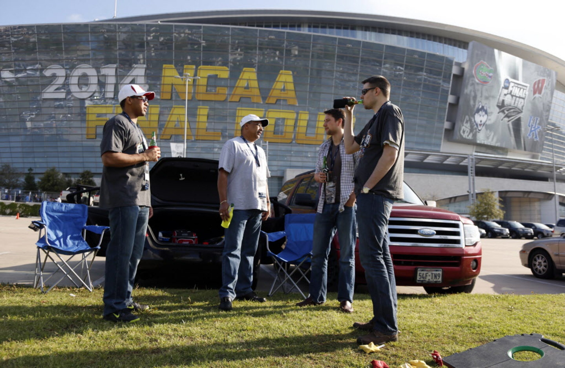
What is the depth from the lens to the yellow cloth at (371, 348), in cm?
306.6
